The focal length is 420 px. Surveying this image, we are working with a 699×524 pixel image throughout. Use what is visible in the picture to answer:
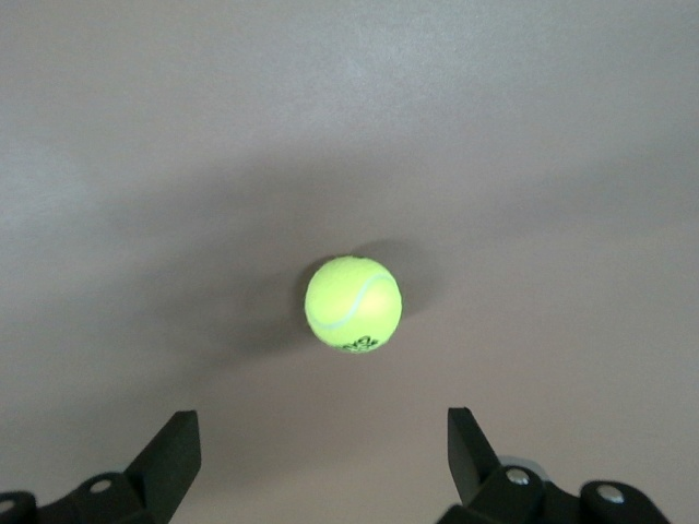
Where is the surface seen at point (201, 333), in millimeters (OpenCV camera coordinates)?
(-121, 56, 339)

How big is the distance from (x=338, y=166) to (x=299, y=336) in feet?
0.459

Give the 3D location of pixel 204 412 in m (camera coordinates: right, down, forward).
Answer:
(-0.127, 0.128, 0.362)

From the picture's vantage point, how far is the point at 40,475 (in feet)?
1.223

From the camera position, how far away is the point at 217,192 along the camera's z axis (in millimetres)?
305

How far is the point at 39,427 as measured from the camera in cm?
35.7

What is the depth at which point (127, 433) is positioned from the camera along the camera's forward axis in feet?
1.197

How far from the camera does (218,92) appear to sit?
0.930 ft

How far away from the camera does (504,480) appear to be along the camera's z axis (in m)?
0.104

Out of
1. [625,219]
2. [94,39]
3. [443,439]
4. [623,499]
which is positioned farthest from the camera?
[443,439]

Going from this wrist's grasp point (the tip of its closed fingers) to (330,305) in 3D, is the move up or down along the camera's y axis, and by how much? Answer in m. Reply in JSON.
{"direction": "up", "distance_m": 0.032}

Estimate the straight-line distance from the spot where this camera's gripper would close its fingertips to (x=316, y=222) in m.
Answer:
0.178

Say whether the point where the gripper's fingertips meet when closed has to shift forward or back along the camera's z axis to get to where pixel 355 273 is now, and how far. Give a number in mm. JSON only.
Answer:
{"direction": "forward", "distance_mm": 123}

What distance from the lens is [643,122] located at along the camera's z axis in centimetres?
30.6

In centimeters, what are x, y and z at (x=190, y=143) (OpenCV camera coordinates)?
(-11.2, -8.4, 29.3)

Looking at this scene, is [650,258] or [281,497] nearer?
[650,258]

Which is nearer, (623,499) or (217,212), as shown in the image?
(623,499)

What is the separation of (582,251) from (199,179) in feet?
0.984

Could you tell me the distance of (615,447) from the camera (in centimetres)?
40.3

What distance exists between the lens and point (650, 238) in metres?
0.336

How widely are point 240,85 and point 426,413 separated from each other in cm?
30.5

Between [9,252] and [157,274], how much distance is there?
0.107 metres

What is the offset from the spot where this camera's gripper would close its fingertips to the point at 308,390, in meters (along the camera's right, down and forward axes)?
(-0.027, 0.049, 0.198)

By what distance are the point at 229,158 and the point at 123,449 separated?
0.899ft

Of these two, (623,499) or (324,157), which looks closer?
(623,499)

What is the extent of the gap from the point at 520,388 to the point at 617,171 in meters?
0.196

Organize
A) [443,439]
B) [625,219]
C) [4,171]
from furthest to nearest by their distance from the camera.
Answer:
[443,439] → [625,219] → [4,171]
